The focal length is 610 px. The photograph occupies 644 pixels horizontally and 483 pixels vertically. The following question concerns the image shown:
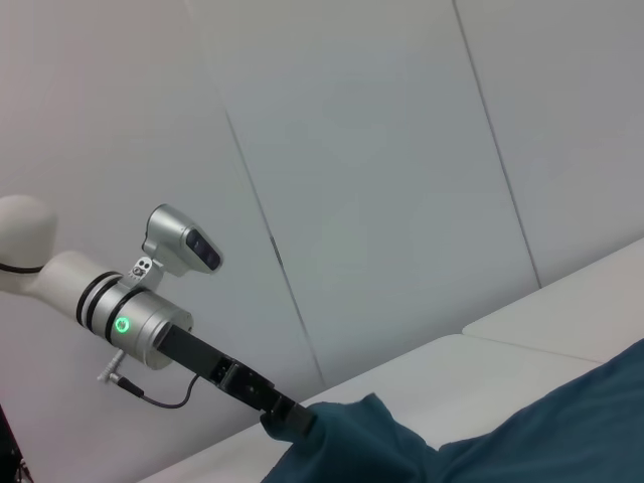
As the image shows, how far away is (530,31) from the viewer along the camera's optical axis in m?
0.960

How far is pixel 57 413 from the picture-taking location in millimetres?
802

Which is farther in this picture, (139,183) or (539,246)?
(539,246)

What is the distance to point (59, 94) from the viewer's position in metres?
0.784

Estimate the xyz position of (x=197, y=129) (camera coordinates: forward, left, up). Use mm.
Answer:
(837, 178, 158)

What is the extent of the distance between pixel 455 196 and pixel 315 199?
8.82 inches

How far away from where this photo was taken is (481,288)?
972 millimetres

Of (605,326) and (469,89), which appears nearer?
(605,326)

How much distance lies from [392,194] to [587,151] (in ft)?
1.126

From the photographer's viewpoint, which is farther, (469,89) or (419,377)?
(469,89)

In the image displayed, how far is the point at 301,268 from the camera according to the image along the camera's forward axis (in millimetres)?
895

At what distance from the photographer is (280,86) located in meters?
0.864

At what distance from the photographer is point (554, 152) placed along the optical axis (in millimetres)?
988

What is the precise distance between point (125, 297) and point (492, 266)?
62.2cm

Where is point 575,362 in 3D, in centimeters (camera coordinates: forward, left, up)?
(66.5, -26.7, -12.8)

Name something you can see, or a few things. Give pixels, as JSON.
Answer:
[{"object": "blue shirt", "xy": [362, 434]}]

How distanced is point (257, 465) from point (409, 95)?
560 millimetres

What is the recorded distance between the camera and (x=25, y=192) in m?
0.774
